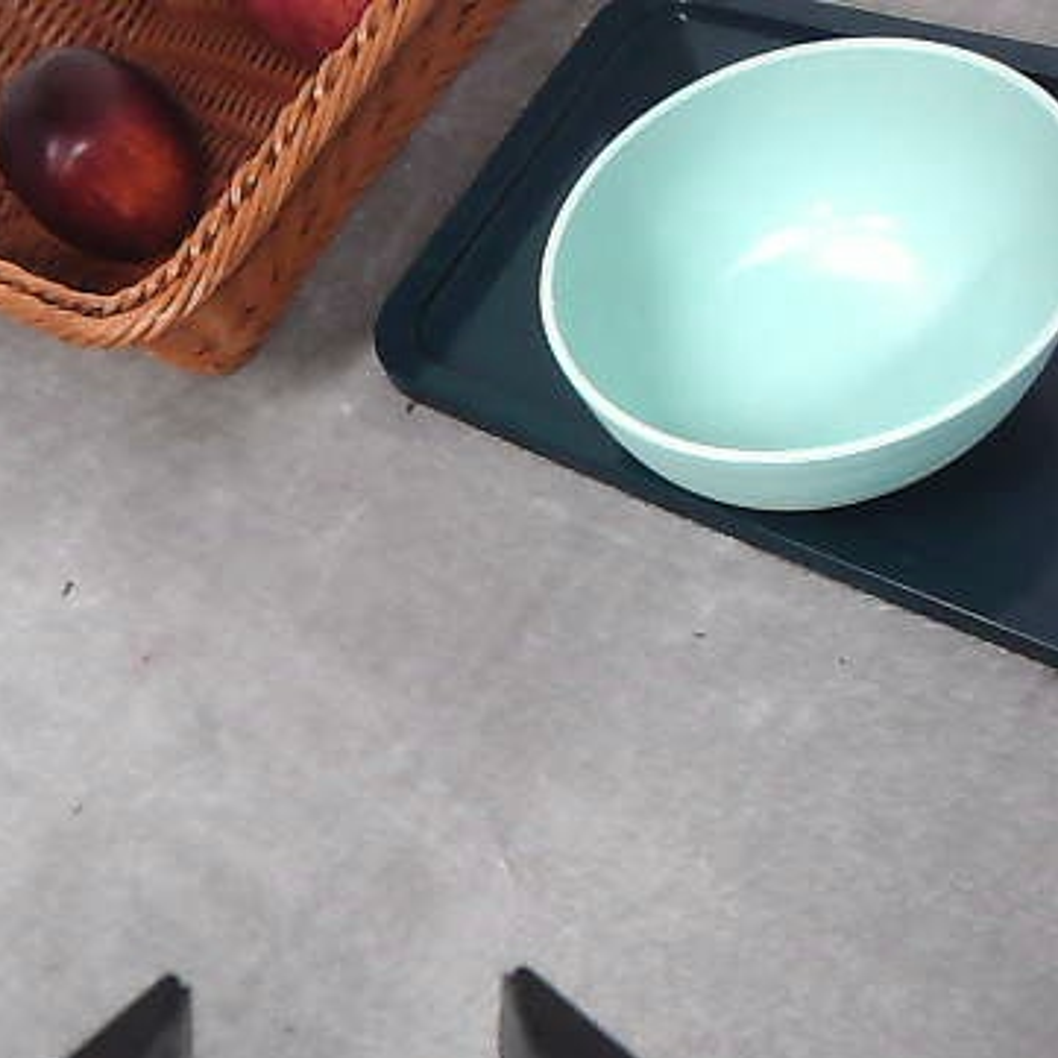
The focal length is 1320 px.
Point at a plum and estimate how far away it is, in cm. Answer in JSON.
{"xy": [98, 150], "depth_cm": 41.5}
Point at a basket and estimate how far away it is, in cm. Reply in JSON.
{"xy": [203, 279], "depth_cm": 36.4}
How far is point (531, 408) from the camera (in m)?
0.38
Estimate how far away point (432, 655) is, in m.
0.36
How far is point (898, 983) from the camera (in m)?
0.29
